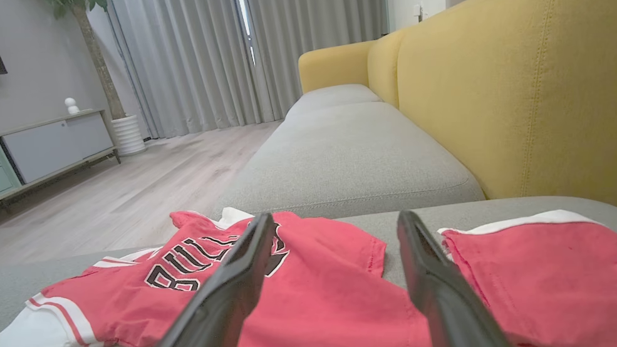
Prompt: Is it the case that the surface at (425, 136) lies farther from the camera than the garment at (305, 297)?
1. Yes
2. No
Response: 1

Prompt: In terms of distance from the camera, does the surface at (352, 32) exceed the surface at (390, 144)?
1. Yes
2. No
Response: 1

Prompt: Where along the depth axis is the surface at (203, 34), counting from the camera?
1. 597 cm
2. 353 cm
Response: 2

Prompt: Depth of the surface at (288, 29) from the viewer?
1. 344 cm
2. 174 cm
Response: 1

Prompt: Need to know if the surface at (101, 39) is further from the camera than the surface at (443, 270).
1. Yes
2. No
Response: 1

